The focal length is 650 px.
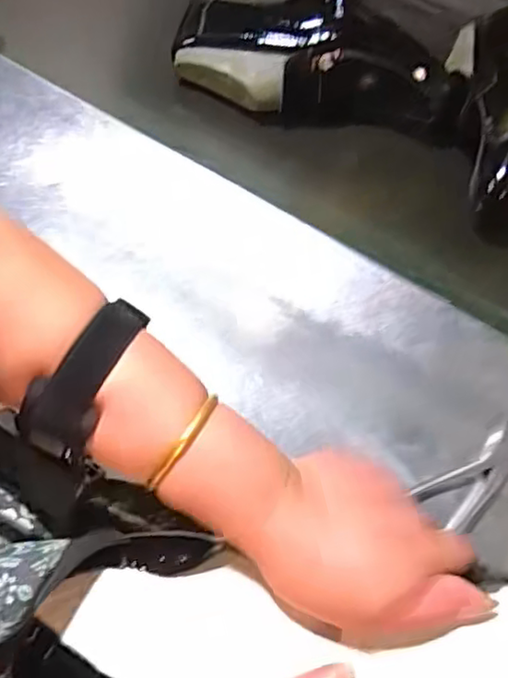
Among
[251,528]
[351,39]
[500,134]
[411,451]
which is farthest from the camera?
[351,39]

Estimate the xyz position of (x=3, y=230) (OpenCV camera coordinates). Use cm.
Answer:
(-12.1, -5.2, 29.6)

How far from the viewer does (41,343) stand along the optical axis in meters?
0.282

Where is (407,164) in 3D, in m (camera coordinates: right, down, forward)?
(0.153, -0.178, 0.681)

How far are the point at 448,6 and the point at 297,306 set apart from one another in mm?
557

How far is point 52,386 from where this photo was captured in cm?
29.1

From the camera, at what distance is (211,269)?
1.837 feet

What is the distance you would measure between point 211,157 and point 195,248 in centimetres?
16.9

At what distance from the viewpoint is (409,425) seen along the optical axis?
1.727 feet

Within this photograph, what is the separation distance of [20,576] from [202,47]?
1.804ft

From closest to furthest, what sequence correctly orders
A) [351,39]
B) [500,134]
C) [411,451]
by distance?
1. [411,451]
2. [500,134]
3. [351,39]

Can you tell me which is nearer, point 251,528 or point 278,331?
point 251,528

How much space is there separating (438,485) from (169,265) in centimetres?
27.7

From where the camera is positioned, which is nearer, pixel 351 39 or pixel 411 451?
pixel 411 451

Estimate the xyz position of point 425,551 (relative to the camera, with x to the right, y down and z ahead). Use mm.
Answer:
(79, 100, 320)

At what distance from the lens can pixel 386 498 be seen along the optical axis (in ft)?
1.075

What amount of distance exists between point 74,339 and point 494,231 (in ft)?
1.628

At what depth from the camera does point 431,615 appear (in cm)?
30.8

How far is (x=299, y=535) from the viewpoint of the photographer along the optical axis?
29.5 cm

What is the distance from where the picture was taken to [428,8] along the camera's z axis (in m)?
0.881

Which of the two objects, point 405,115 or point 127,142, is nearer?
point 127,142

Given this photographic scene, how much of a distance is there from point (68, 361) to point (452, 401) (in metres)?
0.342

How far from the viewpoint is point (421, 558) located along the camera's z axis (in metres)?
0.316
